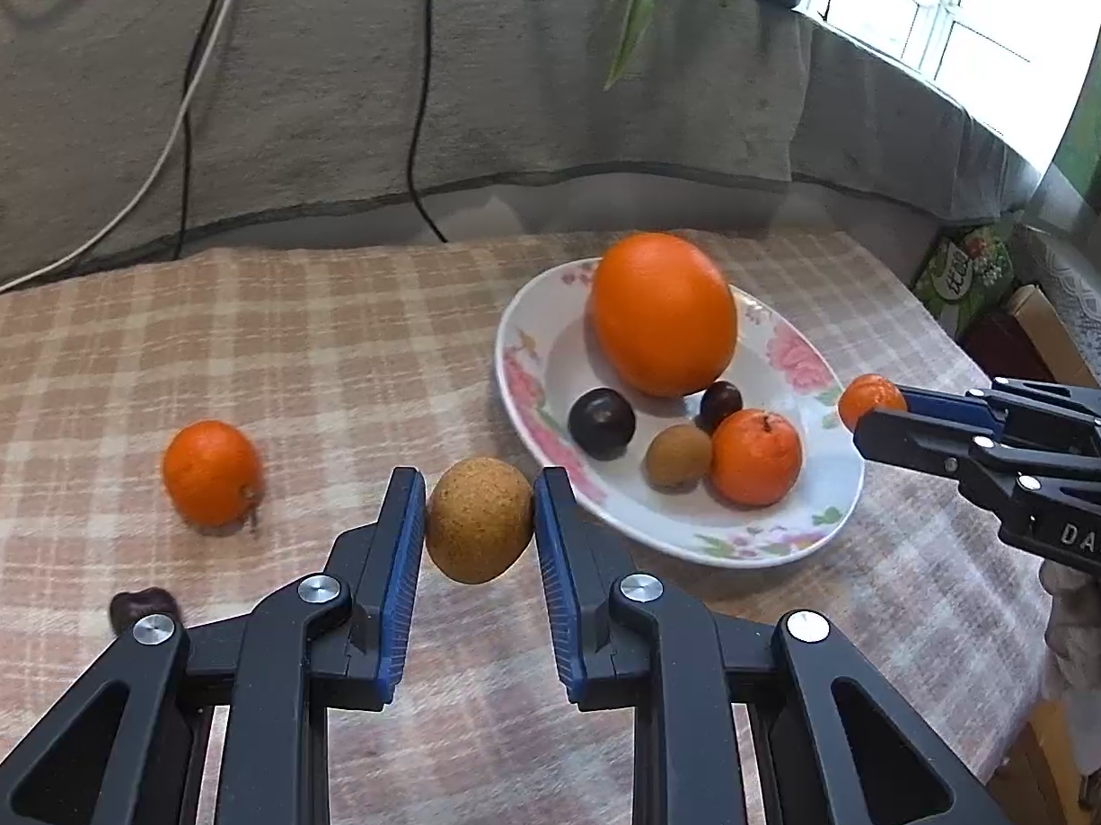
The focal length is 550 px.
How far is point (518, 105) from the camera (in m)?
0.31
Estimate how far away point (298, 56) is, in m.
0.25
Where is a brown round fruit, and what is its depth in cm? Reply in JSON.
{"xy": [478, 516], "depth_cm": 11.9}
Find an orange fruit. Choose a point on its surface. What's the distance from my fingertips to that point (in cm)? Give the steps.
Where the fingertips would meet: pixel (479, 486), depth ≈ 13.1 cm
Orange fruit: pixel (662, 306), depth ≈ 22.0 cm
Ahead = object depth − fingertip depth = 22.0 − 13.1 = 8.9 cm
Right of the fingertips ≈ 7.5 cm
Down from the fingertips ≈ -5.0 cm
Straight-line distance = √(ahead² + right² + down²) = √(8.9² + 7.5² + (-5.0)²) = 12.7 cm
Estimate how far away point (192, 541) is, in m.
0.17
